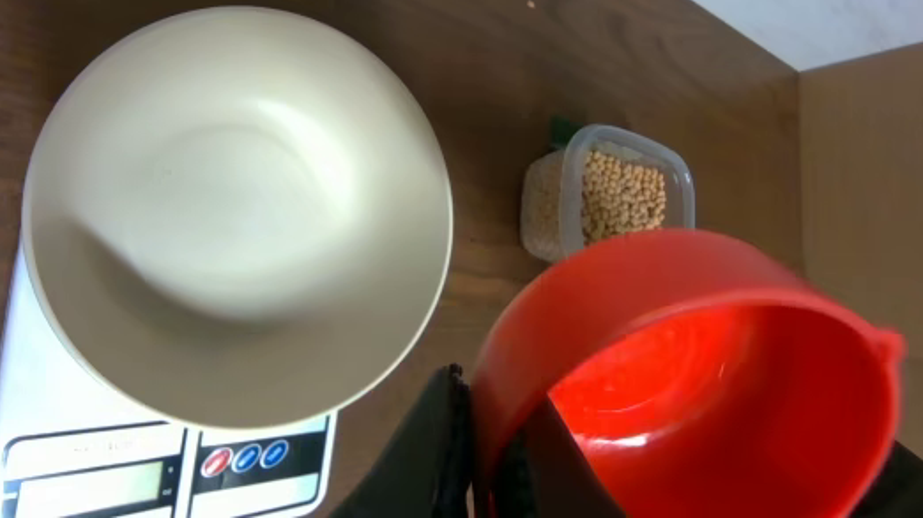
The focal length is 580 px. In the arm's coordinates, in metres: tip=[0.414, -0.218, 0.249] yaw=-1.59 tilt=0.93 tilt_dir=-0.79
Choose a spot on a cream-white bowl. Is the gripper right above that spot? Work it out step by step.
Cream-white bowl: pixel (239, 209)
Going straight down, the gripper lands at: (161, 330)
Offset right in the picture ≈ 0.032 m
Offset up in the picture ≈ 0.057 m
Picture right, in the arm's axes = (cos(yaw), sin(yaw)) = (cos(-1.59), sin(-1.59)) = (-0.019, -1.000)
Picture up, in the arm's axes = (-sin(yaw), cos(yaw)) = (1.000, -0.019)
Move = offset right · picture right + offset up · picture up = 0.032 · (-0.019, -1.000) + 0.057 · (1.000, -0.019) = (0.056, -0.033) m
New position = tip + move = (0.414, -0.218) + (0.056, -0.033) = (0.470, -0.251) m
Distance to move = √(0.056² + (-0.033)²) = 0.065 m
Lined up (within 0.02 m)? 0.065 ≥ 0.02, so no
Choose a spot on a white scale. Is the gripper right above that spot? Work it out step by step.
White scale: pixel (89, 458)
Going straight down, the gripper lands at: (161, 330)
Offset right in the picture ≈ -0.016 m
Offset up in the picture ≈ -0.056 m
Picture right, in the arm's axes = (cos(yaw), sin(yaw)) = (cos(-1.59), sin(-1.59)) = (-0.019, -1.000)
Picture up, in the arm's axes = (-sin(yaw), cos(yaw)) = (1.000, -0.019)
Move = offset right · picture right + offset up · picture up = -0.016 · (-0.019, -1.000) + (-0.056) · (1.000, -0.019) = (-0.056, 0.017) m
New position = tip + move = (0.414, -0.218) + (-0.056, 0.017) = (0.358, -0.201) m
Distance to move = √((-0.056)² + 0.017²) = 0.059 m
Lined up (within 0.02 m)? 0.059 ≥ 0.02, so no
